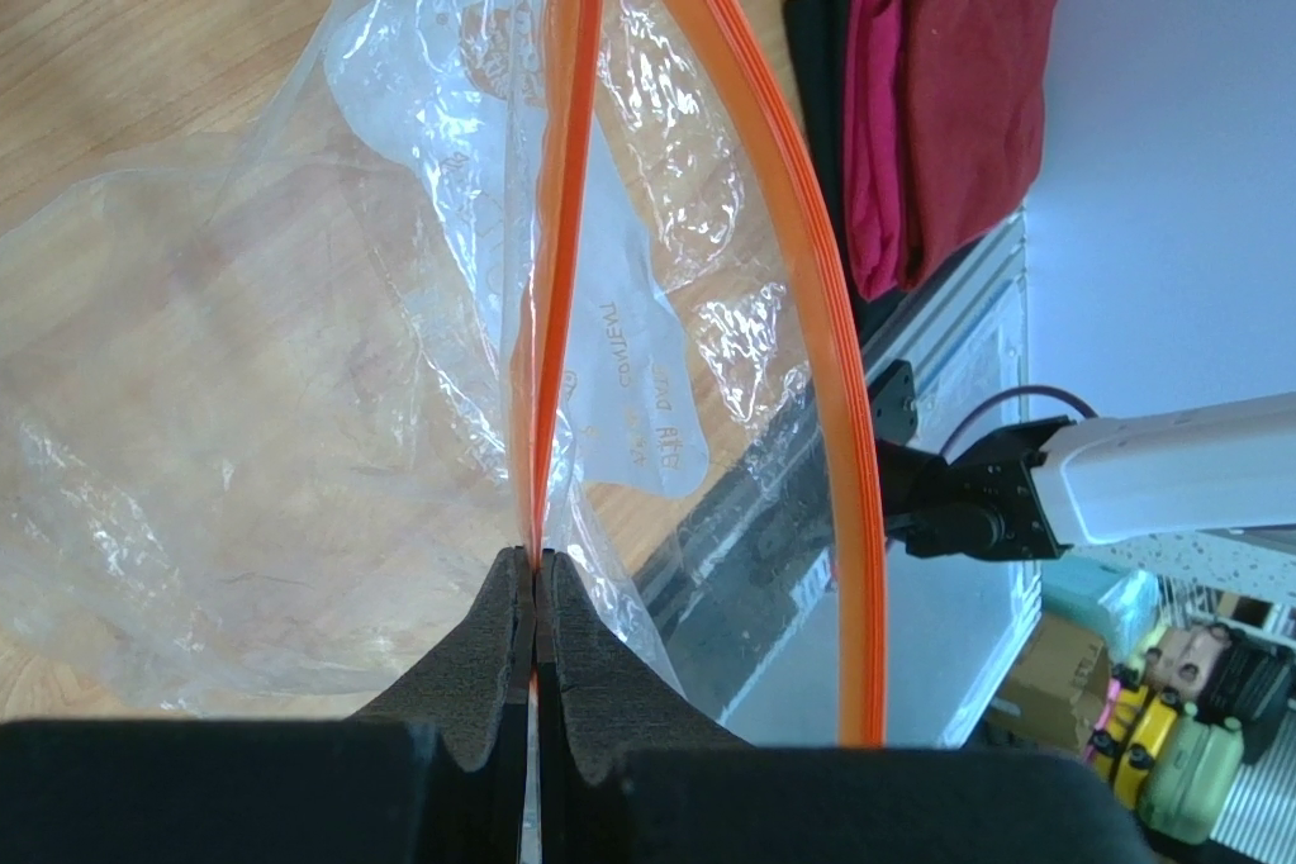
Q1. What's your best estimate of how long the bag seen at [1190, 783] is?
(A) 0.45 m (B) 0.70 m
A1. (A)

